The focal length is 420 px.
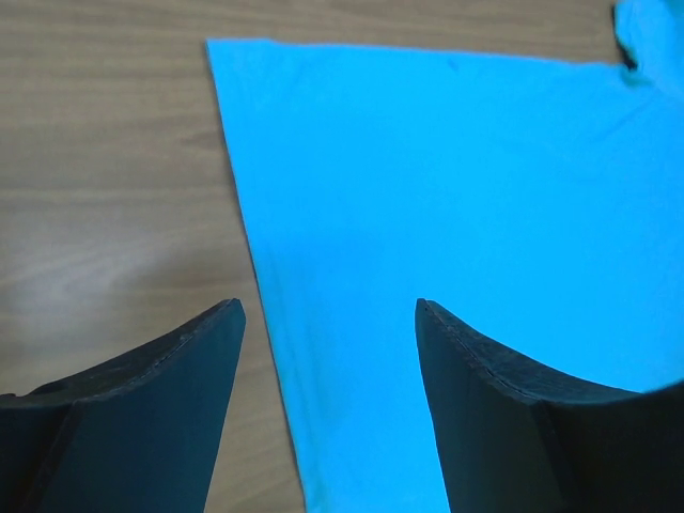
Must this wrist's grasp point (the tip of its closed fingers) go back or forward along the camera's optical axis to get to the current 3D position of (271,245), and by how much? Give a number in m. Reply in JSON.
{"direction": "forward", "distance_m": 0.112}

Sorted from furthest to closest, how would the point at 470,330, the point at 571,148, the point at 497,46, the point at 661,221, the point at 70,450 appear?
the point at 661,221, the point at 571,148, the point at 497,46, the point at 470,330, the point at 70,450

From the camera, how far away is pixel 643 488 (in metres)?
0.043

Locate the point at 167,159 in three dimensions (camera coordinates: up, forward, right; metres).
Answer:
(0.060, 0.241, -0.103)

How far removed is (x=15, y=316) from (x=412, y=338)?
233mm

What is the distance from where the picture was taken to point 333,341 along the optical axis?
0.898 feet

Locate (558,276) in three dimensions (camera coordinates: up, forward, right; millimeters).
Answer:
(-12, 351, 180)

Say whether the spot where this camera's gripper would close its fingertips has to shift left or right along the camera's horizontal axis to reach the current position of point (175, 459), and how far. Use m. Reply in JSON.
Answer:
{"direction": "left", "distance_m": 0.032}

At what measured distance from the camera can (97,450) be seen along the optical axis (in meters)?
0.064

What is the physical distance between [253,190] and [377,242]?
9.0 centimetres

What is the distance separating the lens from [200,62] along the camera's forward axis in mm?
251

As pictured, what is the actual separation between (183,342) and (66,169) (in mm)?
176

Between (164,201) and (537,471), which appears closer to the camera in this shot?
(537,471)

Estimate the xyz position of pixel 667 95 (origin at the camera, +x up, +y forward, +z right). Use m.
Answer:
(0.170, 0.421, 0.328)

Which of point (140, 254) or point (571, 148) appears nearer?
point (140, 254)

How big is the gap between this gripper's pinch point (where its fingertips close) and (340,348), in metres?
0.132

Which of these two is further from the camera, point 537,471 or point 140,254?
point 140,254

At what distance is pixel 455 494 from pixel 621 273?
36.5cm

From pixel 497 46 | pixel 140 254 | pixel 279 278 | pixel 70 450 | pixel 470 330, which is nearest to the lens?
pixel 70 450

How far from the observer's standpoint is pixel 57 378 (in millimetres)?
216

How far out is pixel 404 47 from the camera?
30.7cm

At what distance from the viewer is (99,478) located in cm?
6.6

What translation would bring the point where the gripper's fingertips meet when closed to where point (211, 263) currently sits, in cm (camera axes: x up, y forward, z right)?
(1.6, 9.8, -7.4)

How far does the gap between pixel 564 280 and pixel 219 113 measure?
30.1 centimetres

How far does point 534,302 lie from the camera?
1.114 ft

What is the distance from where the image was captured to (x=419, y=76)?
1.016 feet

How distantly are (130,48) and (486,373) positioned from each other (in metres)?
0.259
